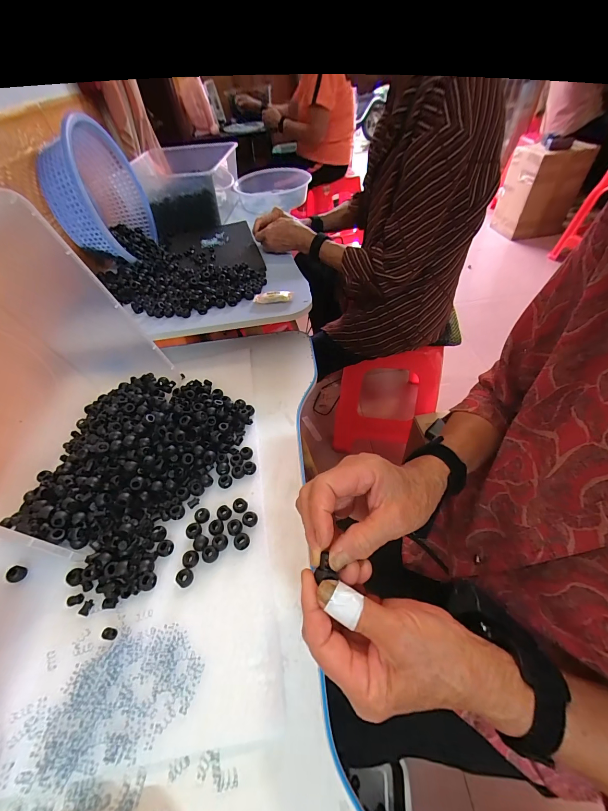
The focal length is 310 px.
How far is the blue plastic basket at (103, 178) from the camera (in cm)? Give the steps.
Opposite edges: (65, 116), (157, 240)
Real size ≈ 34.6 cm
Size in pixels = √((157 - 65)² + (240 - 116)²) = 154 px
Depth = focal length · real size / size in pixels = 310 · 34.6 / 154 = 69.6 cm
